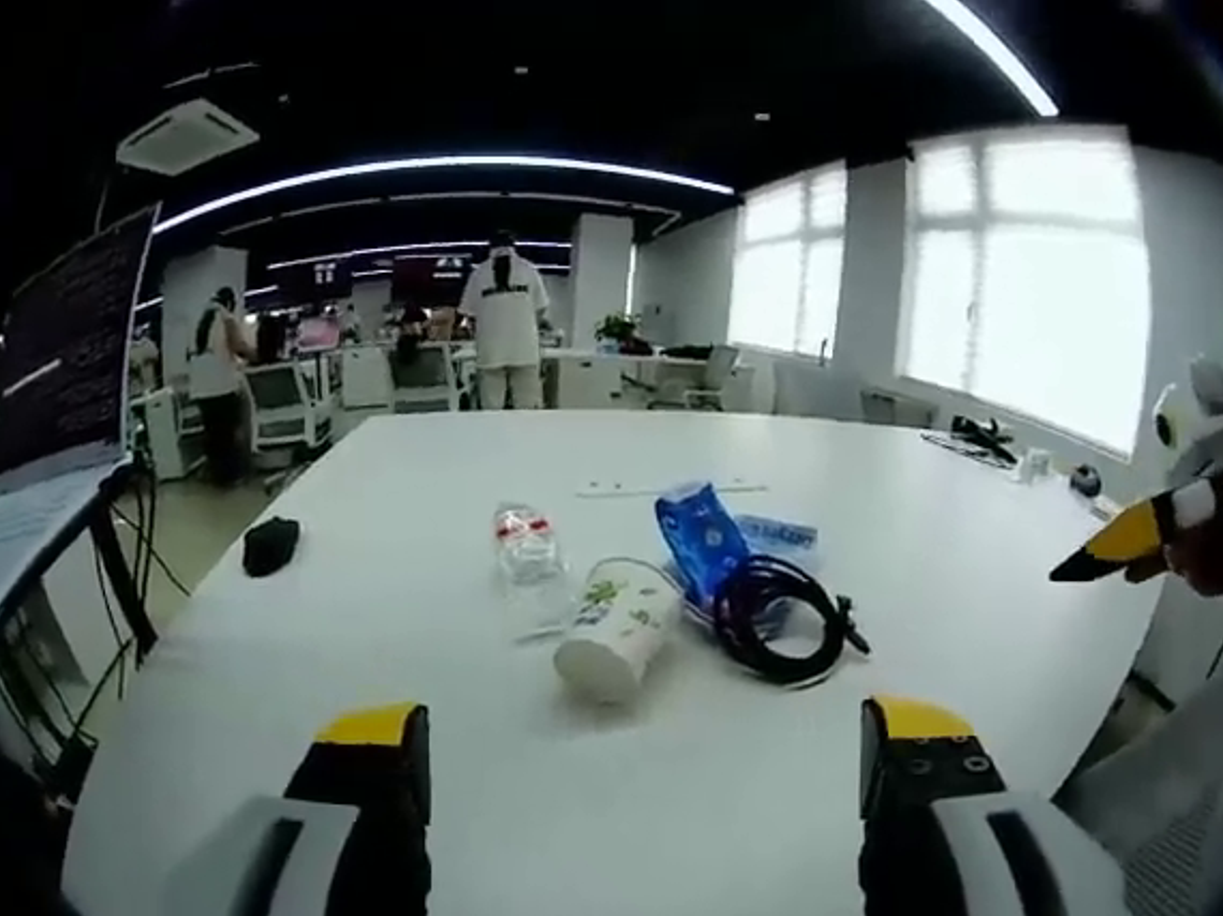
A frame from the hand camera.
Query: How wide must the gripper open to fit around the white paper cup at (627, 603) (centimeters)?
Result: 5.5 cm
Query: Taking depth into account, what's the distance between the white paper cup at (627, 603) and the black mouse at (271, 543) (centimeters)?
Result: 38.1 cm
